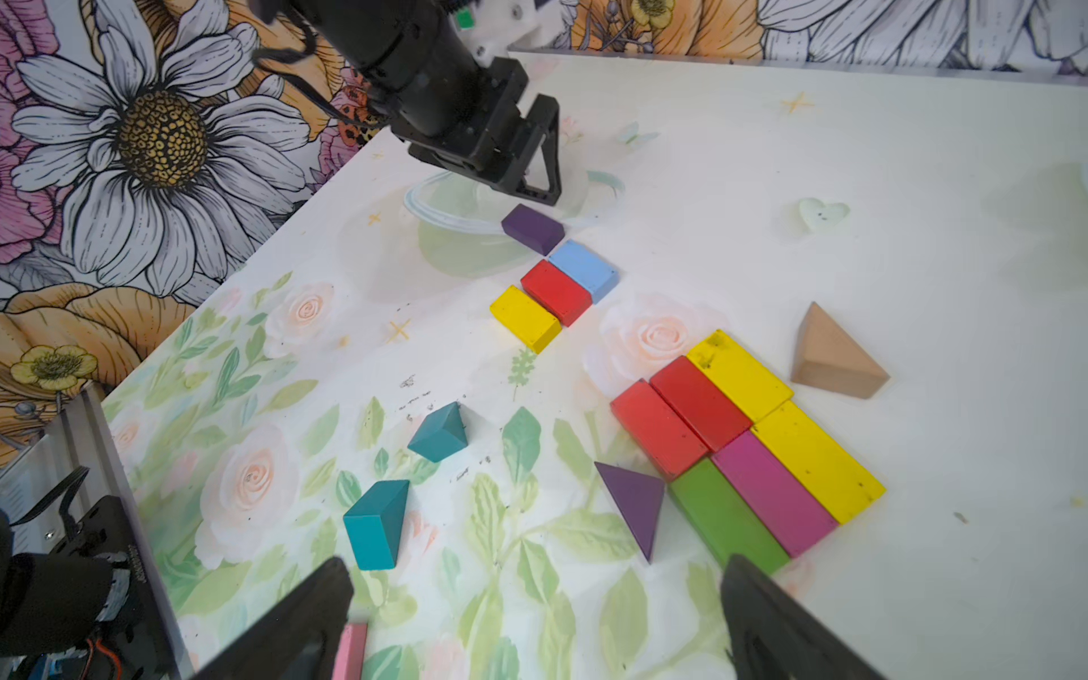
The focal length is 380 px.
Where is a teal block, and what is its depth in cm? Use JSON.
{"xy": [375, 515], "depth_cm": 25.8}
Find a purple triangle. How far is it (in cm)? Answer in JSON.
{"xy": [636, 489], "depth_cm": 21.7}
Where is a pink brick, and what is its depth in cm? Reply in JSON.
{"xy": [791, 513], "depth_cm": 20.3}
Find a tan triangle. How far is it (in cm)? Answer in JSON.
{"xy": [833, 364], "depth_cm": 21.9}
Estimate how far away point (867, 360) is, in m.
0.21
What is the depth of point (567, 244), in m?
0.34
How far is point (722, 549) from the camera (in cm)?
20.5
